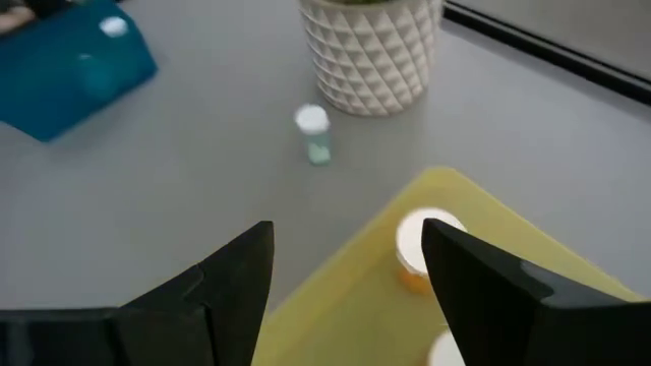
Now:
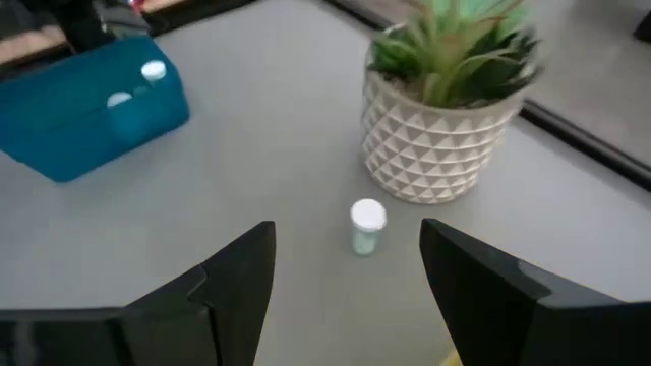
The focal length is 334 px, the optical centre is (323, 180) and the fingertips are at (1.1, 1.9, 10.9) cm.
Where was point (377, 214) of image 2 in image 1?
[318, 115]
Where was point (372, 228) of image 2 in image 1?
[315, 129]
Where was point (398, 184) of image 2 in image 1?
[346, 98]
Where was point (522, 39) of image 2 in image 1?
out of view
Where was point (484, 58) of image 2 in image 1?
out of view
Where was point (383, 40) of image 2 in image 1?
out of view
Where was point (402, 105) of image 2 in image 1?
[324, 9]
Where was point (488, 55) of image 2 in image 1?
out of view
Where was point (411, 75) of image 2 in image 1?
out of view
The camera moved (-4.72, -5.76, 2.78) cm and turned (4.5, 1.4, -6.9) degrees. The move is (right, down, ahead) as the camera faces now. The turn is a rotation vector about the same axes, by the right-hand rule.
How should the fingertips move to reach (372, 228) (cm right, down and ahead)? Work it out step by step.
Same point in image 1: (315, 129)
Lens distortion: small
With the camera's turn undone = (315, 129) rotated by (-4.5, -1.4, 6.9) degrees = (312, 154)
Parallax in y = 154 - 228 = -74 px
Pixels from centre = 154 - 180 = -26 px
Depth = (focal length * move down - pixels from centre * move ahead) / parallax = (334 * (-5.76) - (-26) * 2.78) / (-74) = (-1923.84 - (-72.28)) / (-74) = -1851.56 / (-74) = 25.0 cm
Right of the camera = (x - centre x) * depth / focal length = (372 - 323) * 25.0 / 334 = 3.7 cm
Down from the camera = (y - centre y) * depth / focal length = (228 - 180) * 25.0 / 334 = 3.6 cm
Offset = (right, down, depth) - fingertips = (3.7, 3.6, 25.0) - (1.1, 1.9, 10.9) = (2.6, 1.7, 14.1) cm
If I closed now, would that point be between the fingertips? no
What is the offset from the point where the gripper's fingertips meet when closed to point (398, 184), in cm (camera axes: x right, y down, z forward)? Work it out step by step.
Same point in image 1: (346, 98)
Lens distortion: small
With the camera's turn undone = (346, 98) rotated by (-4.5, -1.4, 6.9) degrees = (345, 128)
Parallax in y = 128 - 184 = -56 px
Pixels from centre = 128 - 180 = -52 px
Depth = (focal length * move down - pixels from centre * move ahead) / parallax = (334 * (-5.76) - (-52) * 2.78) / (-56) = (-1923.84 - (-144.56)) / (-56) = -1779.28 / (-56) = 31.8 cm
Right of the camera = (x - centre x) * depth / focal length = (398 - 323) * 31.8 / 334 = 7.1 cm
Down from the camera = (y - centre y) * depth / focal length = (184 - 180) * 31.8 / 334 = 0.4 cm
Offset = (right, down, depth) - fingertips = (7.1, 0.4, 31.8) - (1.1, 1.9, 10.9) = (6.0, -1.5, 20.9) cm
If I closed now, would that point be between the fingertips? no
